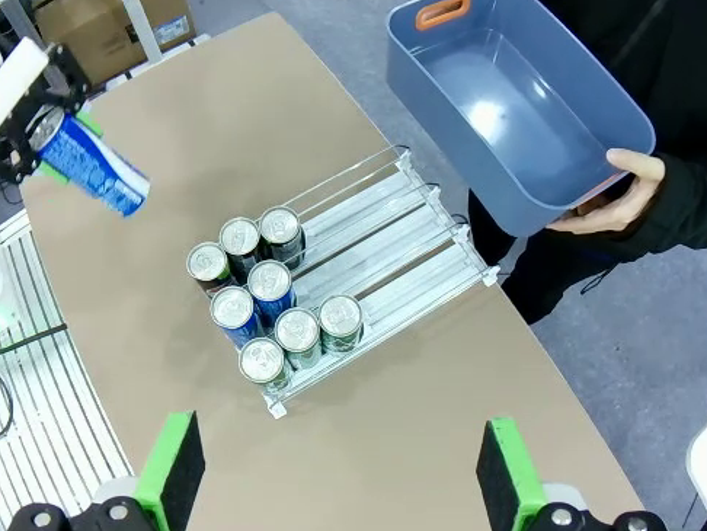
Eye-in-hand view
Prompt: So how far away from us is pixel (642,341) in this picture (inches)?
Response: 65.4 in

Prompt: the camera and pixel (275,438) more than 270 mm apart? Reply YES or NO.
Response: YES

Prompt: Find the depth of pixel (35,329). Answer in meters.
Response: 0.854 m

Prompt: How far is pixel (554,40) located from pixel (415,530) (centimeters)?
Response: 64.9 cm

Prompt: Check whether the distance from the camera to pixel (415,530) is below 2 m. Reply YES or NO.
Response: YES

